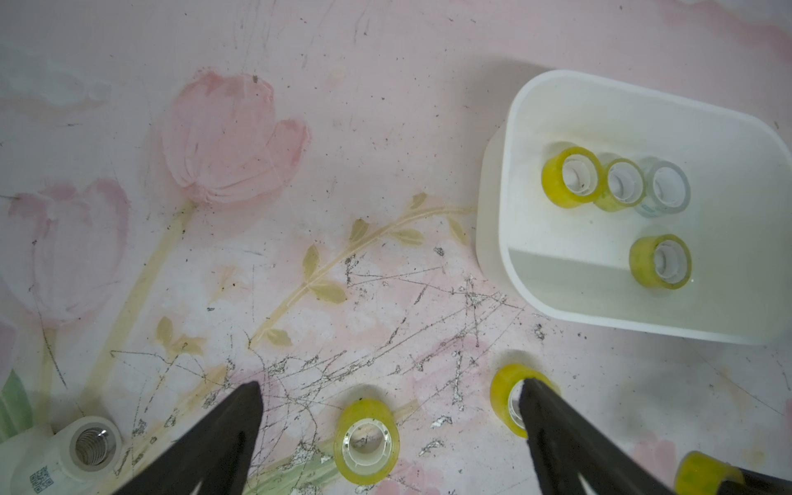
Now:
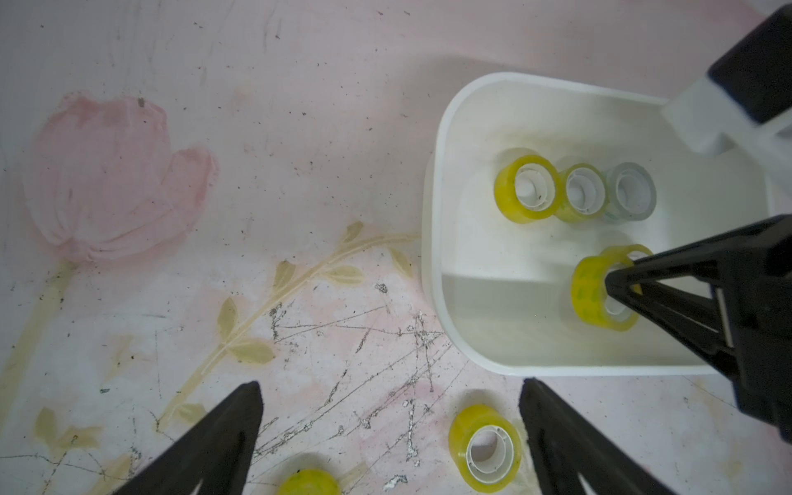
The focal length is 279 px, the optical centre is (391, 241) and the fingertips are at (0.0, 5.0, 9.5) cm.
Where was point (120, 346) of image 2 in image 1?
[225, 274]
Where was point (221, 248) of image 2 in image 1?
[309, 203]
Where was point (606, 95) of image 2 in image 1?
[652, 96]
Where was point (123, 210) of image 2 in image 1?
[235, 164]
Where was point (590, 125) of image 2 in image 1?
[635, 123]
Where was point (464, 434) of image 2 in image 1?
[505, 386]
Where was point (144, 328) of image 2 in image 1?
[244, 262]
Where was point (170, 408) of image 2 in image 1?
[260, 331]
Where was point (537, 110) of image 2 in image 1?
[588, 107]
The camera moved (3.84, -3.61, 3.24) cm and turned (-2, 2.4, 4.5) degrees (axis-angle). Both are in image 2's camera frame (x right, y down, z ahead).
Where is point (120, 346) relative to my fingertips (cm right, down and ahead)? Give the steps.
Match in image 1: (225, 274)
Lens distortion: small
With the camera's turn undone = (225, 274) rotated by (2, -2.4, -4.5) degrees = (212, 279)
Shift in x = 212 - 120 = 92 px
Pixels from centre = 212 - 391 = -179 px
Depth = (focal length × move right - pixels from centre × move ahead) / shift = (279 × 3.84 - (-179) × 3.24) / 92 = (1071.36 - (-579.96)) / 92 = 1651.32 / 92 = 17.9 cm
Right of the camera ≈ -17.5 cm
Down from the camera ≈ 6.4 cm
From the fingertips = (right, down, depth) - fingertips = (-17.5, 6.4, 17.9) - (0.0, 5.0, 9.5) = (-17.5, 1.4, 8.4) cm
Is that point where the fingertips would close? no
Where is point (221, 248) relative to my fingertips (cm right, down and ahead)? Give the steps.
Match in image 1: (309, 203)
Lens distortion: small
With the camera's turn undone = (309, 203) rotated by (2, -2.4, -4.5) degrees = (293, 200)
Shift in x = 293 - 221 = 72 px
Pixels from centre = 293 - 391 = -98 px
Depth = (focal length × move right - pixels from centre × move ahead) / shift = (279 × 3.84 - (-98) × 3.24) / 72 = (1071.36 - (-317.52)) / 72 = 1388.88 / 72 = 19.3 cm
Right of the camera = (x - centre x) × depth / focal length = (221 - 391) × 19.3 / 279 = -11.8 cm
Down from the camera = (y - centre y) × depth / focal length = (248 - 241) × 19.3 / 279 = 0.5 cm
From the fingertips = (right, down, depth) - fingertips = (-11.8, 0.5, 19.3) - (0.0, 5.0, 9.5) = (-11.8, -4.5, 9.8) cm
Is that point where the fingertips would close? no
